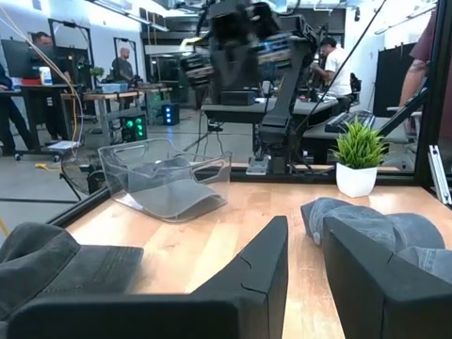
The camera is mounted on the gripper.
- required lateral move for the hat at [47, 266]: left
- wrist cam up-down from the gripper axis to the hat at [47, 266] (m): down 0.161
